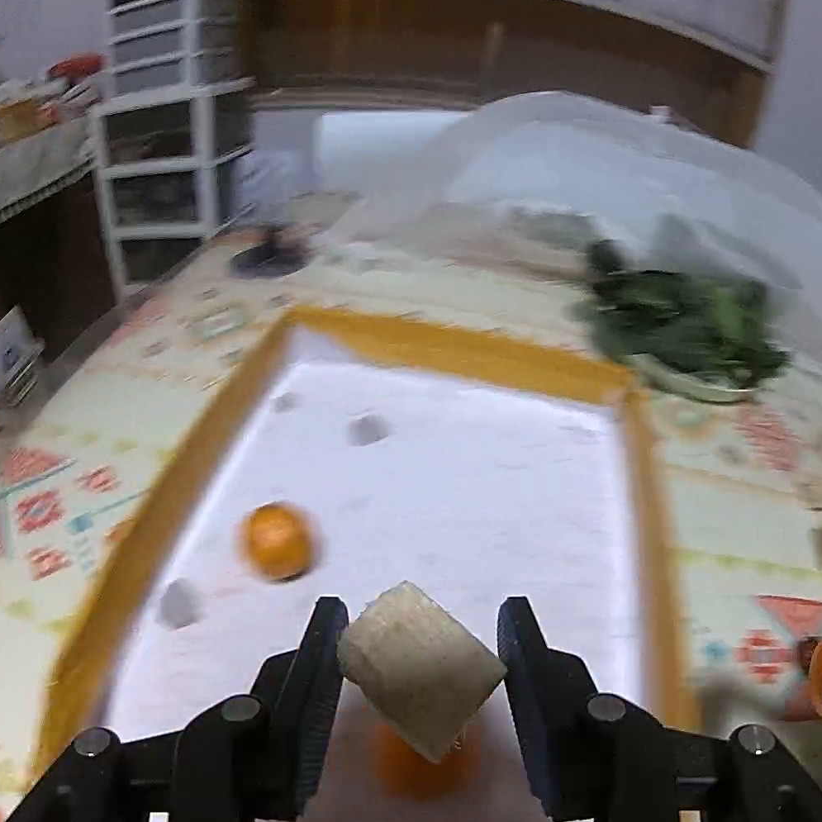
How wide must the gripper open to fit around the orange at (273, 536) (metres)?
Approx. 0.030 metres.
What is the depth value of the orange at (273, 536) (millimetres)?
Approx. 207 millimetres.
